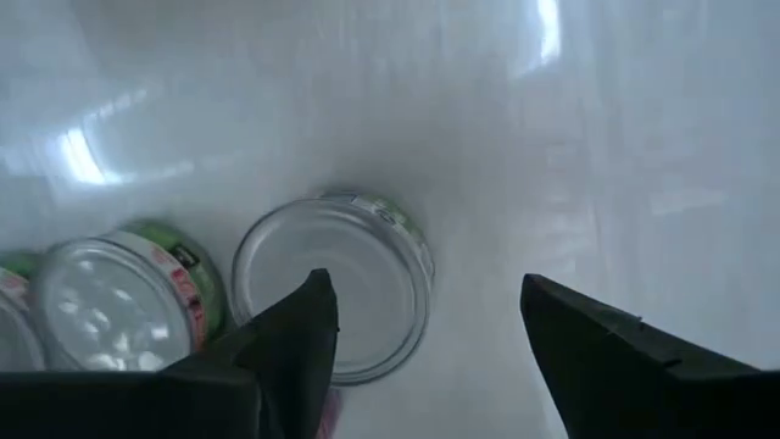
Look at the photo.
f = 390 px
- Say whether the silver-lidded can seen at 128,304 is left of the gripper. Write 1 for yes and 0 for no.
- 1
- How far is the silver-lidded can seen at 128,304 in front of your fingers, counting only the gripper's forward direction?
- Approx. 6.2 centimetres.
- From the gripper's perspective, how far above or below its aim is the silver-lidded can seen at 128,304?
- About 4.5 centimetres down.
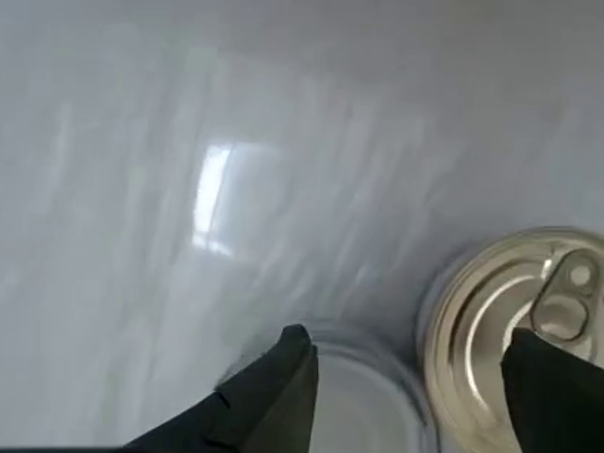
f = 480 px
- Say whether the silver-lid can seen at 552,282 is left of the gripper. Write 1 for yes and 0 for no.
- 0
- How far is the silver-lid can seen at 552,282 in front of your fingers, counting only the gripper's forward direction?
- Approx. 5.8 centimetres.
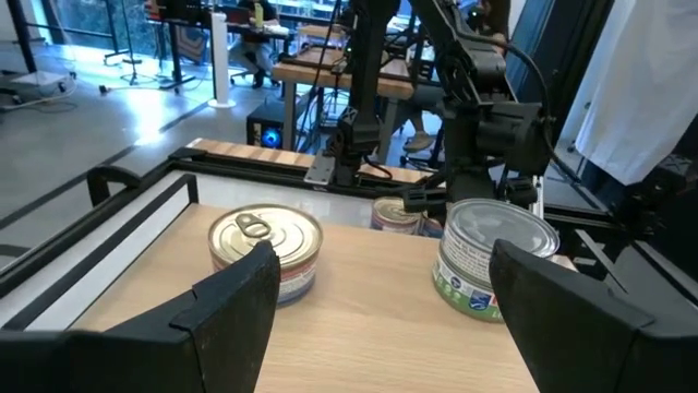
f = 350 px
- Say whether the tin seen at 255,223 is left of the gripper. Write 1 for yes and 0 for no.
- 1
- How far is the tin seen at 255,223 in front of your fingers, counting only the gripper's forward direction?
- Approx. 16.7 centimetres.
